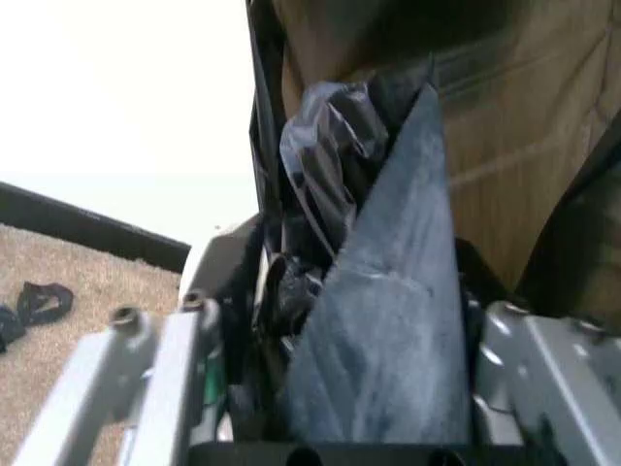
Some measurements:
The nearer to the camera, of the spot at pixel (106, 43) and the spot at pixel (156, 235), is the spot at pixel (106, 43).
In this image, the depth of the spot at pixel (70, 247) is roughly 51 cm.
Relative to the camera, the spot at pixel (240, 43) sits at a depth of 46 cm.
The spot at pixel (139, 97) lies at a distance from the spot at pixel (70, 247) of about 22 cm.
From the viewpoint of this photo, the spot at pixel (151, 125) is 48 cm away.
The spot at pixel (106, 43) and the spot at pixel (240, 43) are 18 cm apart.
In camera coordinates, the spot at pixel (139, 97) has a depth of 46 cm.
